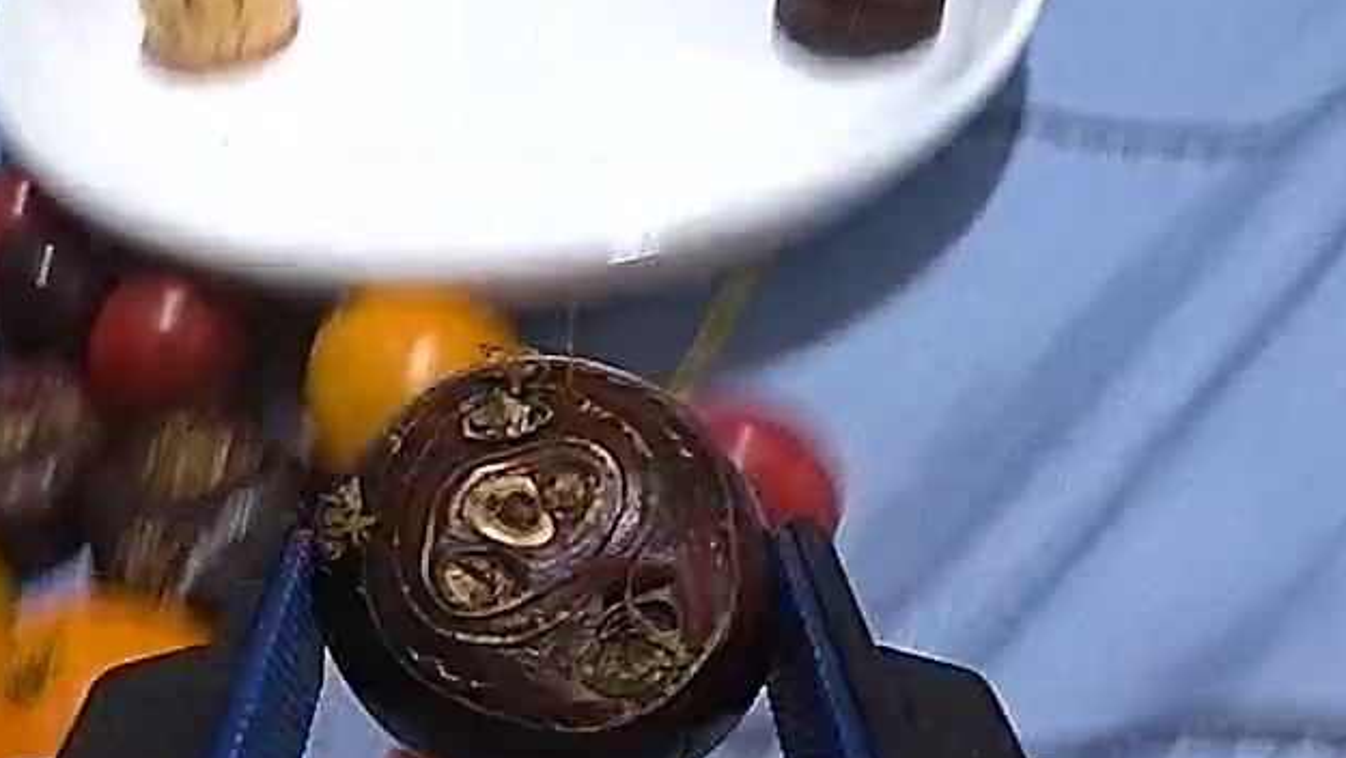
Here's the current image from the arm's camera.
If a robot asked for the leftmost of the dark brown fruit at (x=856, y=1) and the dark purple-brown fruit at (x=543, y=582) picked the dark brown fruit at (x=856, y=1), did it make a mistake? Answer: yes
On the horizontal interval spanning the centers of the dark brown fruit at (x=856, y=1) and the dark purple-brown fruit at (x=543, y=582), which end, right or left, is the dark brown fruit at (x=856, y=1) at? Answer: right
If a horizontal line sweeps down the photo from its top edge, which would it touch first, the dark purple-brown fruit at (x=543, y=582) or the dark brown fruit at (x=856, y=1)? Answer: the dark brown fruit
